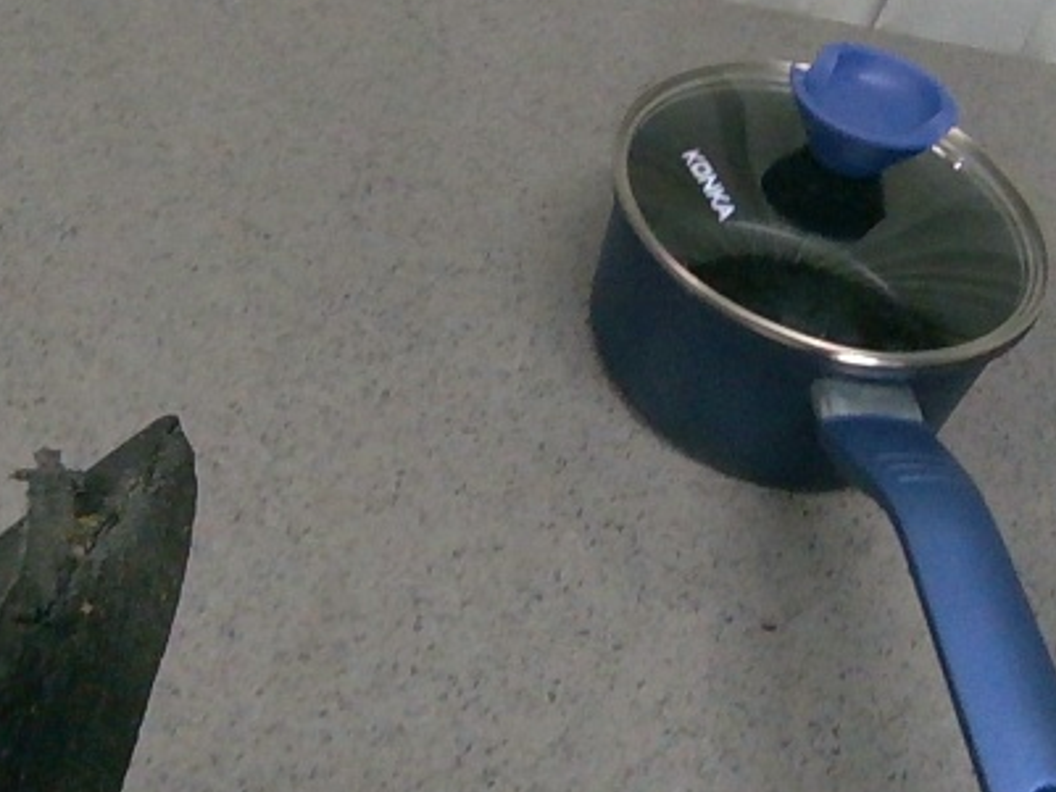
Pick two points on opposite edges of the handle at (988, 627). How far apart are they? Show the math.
True span ~ 2.7 cm
Edge pixels: (935, 651), (1029, 610)
Span in the image = sqrt((1029 - 935)**2 + (651 - 610)**2) = 103 px
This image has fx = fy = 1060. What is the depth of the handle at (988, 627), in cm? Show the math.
Depth = focal length * true span / span in the image = 1060 * 2.7 / 103 = 27.8 cm
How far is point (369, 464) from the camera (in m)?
0.383
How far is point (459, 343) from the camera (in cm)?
43.2
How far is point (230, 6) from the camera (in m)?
0.592
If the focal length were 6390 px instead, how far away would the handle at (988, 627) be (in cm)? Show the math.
Depth = focal length * true span / span in the image = 6390 * 2.7 / 103 = 167.5 cm
